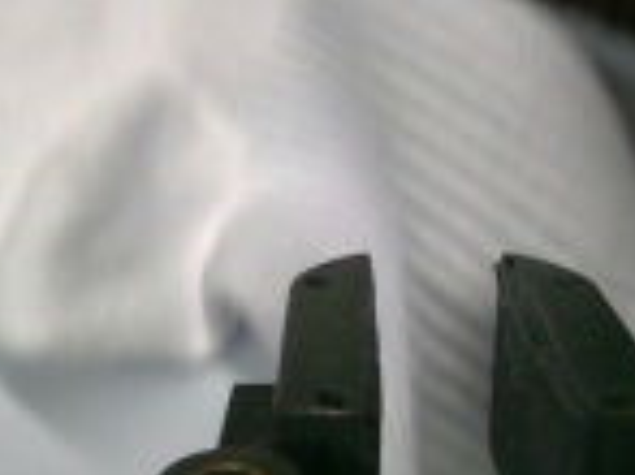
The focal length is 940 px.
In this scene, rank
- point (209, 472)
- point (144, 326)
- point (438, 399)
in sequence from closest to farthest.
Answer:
point (209, 472)
point (438, 399)
point (144, 326)

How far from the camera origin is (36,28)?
16.3 cm

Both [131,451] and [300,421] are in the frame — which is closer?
[300,421]

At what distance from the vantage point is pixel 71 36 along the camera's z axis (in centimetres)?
15.9

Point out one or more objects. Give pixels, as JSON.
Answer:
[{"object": "cuff", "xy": [455, 187]}]

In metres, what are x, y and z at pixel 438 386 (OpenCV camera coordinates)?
(0.014, 0.017, 0.107)

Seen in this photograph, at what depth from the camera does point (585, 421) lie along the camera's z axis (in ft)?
0.236

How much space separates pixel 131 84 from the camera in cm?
14.8

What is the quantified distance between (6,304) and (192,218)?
2.9 cm

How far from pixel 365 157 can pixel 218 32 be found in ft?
0.134

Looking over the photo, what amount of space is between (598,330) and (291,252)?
51 millimetres

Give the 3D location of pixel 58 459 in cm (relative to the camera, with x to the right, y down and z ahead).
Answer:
(-3.7, 3.2, 13.7)

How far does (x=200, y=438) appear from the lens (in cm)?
12.9

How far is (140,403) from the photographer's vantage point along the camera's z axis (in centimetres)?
13.7

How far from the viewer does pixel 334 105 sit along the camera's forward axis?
130 mm

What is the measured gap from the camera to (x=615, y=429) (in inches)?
2.81

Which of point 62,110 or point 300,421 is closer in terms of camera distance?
point 300,421

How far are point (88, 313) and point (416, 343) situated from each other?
1.96 inches
